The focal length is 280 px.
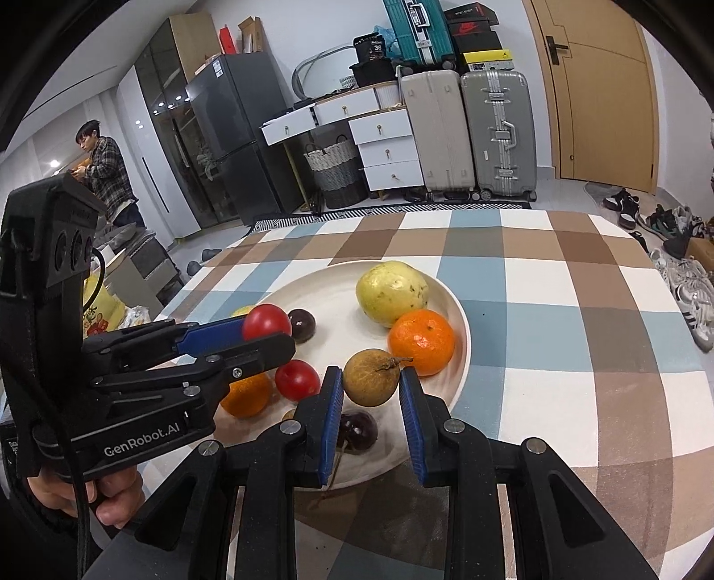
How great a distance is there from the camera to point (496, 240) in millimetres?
293

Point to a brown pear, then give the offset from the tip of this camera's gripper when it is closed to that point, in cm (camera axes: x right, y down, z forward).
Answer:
[371, 377], offset (-0.1, -0.8, -1.9)

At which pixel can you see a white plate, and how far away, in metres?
(460, 339), 0.179 metres

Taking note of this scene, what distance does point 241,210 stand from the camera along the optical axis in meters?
2.615

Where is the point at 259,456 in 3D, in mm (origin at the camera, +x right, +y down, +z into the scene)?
(-30, 40, 63)

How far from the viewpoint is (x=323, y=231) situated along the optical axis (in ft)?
1.453

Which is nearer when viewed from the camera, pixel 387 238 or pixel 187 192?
pixel 387 238

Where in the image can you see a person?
(105, 174)

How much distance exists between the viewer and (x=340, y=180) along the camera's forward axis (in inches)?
82.46

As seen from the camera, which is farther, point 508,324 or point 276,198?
point 276,198

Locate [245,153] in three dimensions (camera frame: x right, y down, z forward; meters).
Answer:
(-1.191, -1.487, 2.112)

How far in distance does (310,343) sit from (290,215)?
94.59 inches

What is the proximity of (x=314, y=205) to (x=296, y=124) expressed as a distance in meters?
0.793

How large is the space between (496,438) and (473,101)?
184.1cm

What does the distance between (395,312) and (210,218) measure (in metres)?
3.788

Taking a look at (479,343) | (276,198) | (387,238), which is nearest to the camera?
(479,343)

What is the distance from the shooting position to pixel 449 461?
67 mm

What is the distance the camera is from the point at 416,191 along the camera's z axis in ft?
6.439

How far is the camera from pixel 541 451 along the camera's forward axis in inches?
2.40

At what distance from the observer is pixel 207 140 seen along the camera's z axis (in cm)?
210.8
